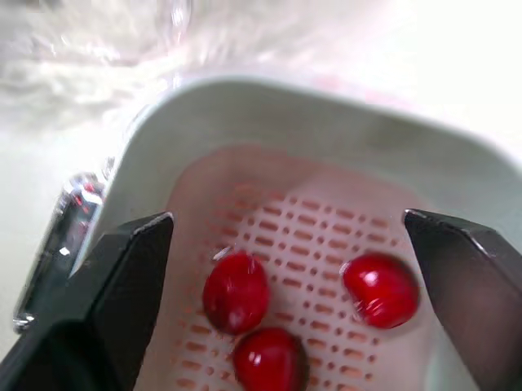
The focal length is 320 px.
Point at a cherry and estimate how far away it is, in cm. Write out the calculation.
Position in the image: (381, 285)
Opposite edges: (366, 254), (400, 323)
Span in pixels = sqrt((400 - 366)^2 + (323 - 254)^2) = 77 px
True span ≈ 3.0 cm
Depth = focal length * true span / span in pixels = 320 * 3.0 / 77 = 12.5 cm
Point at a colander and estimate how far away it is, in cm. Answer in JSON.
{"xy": [299, 175], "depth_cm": 15.2}
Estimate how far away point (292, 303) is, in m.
0.147
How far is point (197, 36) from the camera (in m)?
0.181
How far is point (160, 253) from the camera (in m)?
0.087
